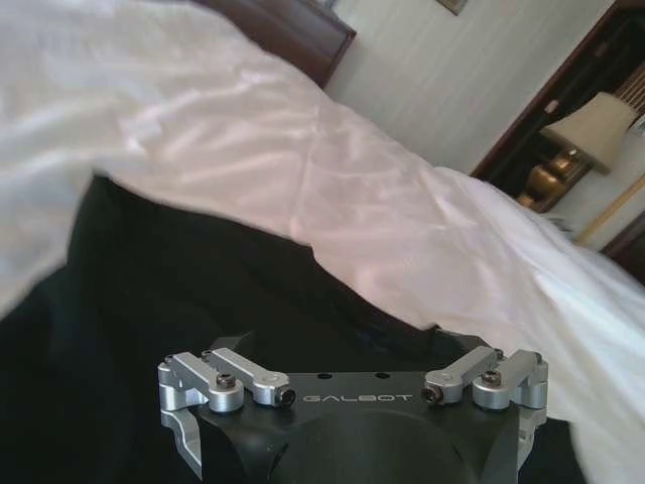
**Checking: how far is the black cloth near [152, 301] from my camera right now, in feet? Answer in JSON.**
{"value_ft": 0.8}

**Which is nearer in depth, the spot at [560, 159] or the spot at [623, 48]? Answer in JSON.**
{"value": "spot at [560, 159]"}

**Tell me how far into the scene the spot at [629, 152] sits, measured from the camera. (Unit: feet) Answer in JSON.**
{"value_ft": 7.1}

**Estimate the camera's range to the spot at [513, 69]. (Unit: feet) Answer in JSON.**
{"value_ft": 10.4}

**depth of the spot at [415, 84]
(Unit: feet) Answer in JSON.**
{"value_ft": 10.6}

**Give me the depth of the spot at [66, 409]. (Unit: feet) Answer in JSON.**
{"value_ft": 0.6}

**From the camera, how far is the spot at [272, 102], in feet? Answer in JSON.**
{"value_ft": 2.6}

